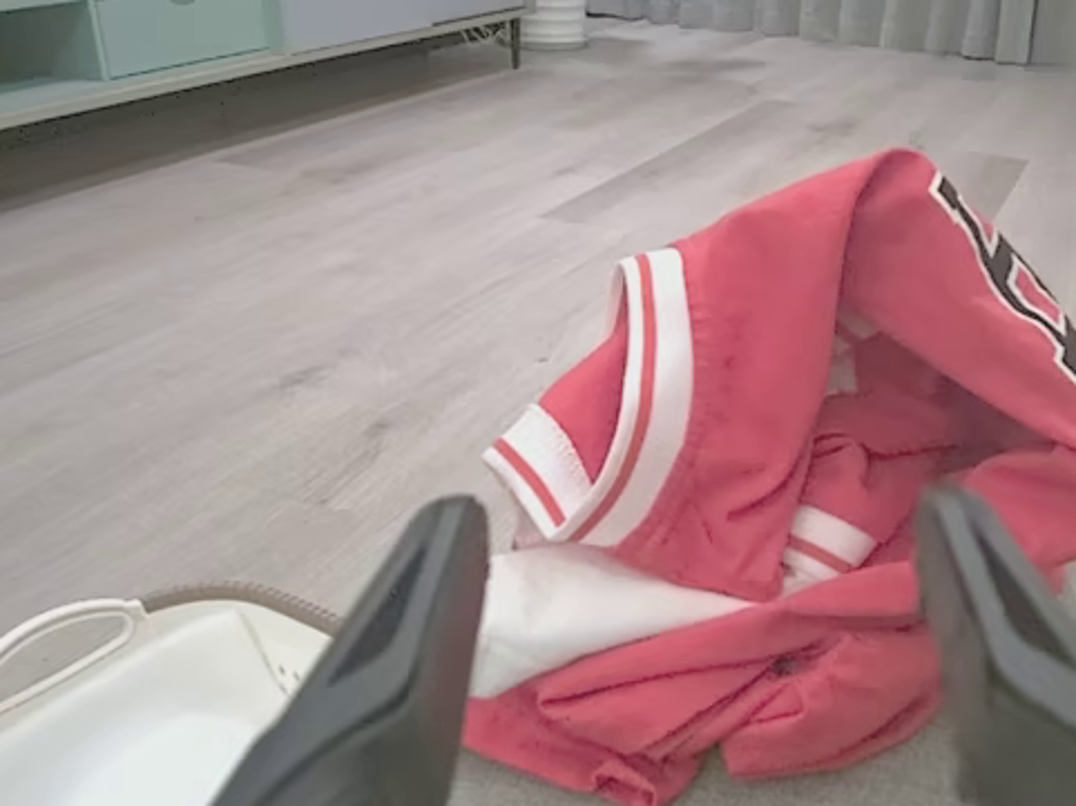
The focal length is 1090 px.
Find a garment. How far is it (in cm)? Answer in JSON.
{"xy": [809, 472], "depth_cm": 30.0}
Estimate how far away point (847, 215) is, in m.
0.271
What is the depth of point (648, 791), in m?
0.275
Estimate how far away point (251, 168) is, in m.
2.100
